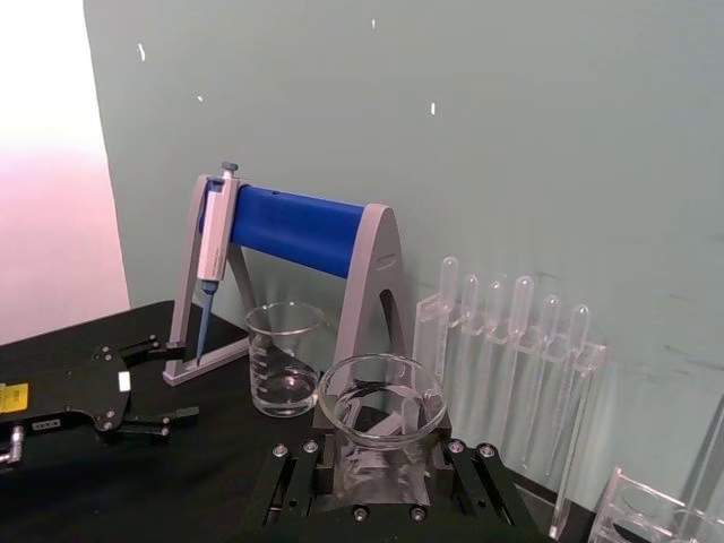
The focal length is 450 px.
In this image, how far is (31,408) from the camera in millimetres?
337

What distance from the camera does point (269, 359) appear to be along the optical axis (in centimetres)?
51.6

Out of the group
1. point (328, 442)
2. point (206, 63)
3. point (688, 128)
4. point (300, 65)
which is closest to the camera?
point (328, 442)

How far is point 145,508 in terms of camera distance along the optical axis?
0.410m

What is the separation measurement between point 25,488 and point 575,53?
0.628 meters

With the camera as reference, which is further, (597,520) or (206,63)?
(206,63)

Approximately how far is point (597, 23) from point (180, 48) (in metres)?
0.616

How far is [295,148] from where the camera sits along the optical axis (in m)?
0.580

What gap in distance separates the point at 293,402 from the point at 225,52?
1.613 feet

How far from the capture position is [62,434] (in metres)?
0.496

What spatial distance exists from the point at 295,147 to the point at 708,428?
1.681 ft

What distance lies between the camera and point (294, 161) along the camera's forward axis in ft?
1.927

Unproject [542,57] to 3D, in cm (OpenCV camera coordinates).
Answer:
(15.0, -17.6, 36.1)

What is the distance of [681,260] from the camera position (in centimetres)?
33.0

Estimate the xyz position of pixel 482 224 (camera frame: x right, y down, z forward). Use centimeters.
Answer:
(11.9, -4.6, 43.2)

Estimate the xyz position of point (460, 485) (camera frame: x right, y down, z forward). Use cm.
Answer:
(3.0, 6.4, 13.2)

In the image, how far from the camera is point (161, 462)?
0.464 metres

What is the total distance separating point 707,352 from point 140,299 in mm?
1060

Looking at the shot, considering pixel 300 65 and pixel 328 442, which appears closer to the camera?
pixel 328 442

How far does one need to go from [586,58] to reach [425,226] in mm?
207

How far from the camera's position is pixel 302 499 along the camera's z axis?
4.61 inches

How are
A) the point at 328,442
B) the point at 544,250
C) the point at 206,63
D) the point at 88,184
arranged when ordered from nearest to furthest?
the point at 328,442, the point at 544,250, the point at 206,63, the point at 88,184

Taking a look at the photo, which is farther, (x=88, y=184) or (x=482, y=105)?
(x=88, y=184)
